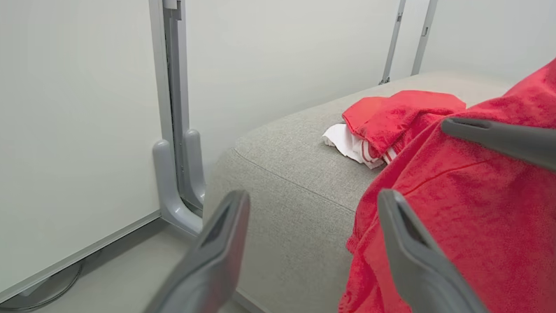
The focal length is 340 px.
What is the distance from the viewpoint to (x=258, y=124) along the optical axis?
3.195ft

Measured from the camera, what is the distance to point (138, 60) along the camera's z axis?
0.641 meters

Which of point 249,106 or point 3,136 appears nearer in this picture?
point 3,136

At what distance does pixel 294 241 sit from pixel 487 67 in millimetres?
1240

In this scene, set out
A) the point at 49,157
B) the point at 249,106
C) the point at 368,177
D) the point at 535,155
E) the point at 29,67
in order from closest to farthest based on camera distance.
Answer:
the point at 535,155 → the point at 368,177 → the point at 29,67 → the point at 49,157 → the point at 249,106

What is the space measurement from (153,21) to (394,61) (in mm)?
1164

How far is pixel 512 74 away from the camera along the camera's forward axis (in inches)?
47.35

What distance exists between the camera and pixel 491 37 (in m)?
1.216

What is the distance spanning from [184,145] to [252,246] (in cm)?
38.2

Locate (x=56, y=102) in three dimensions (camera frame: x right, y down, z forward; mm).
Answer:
(-333, -81, 562)

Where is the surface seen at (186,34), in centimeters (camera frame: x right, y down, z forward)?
(-17.5, -23.5, 70.1)

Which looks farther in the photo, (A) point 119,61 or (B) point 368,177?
(A) point 119,61

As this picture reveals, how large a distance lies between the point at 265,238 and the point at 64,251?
41.3cm

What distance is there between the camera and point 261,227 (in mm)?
461

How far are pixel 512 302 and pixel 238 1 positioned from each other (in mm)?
752

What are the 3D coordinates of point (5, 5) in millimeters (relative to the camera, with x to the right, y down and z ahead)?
(-345, -192, 475)

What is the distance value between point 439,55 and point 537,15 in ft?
1.209

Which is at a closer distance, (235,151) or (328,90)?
(235,151)

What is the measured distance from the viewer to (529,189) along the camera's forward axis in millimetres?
179

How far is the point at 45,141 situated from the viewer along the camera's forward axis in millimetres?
567

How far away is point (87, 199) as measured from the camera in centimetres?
65.2

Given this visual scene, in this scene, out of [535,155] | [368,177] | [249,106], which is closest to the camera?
[535,155]

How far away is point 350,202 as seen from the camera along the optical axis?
395mm
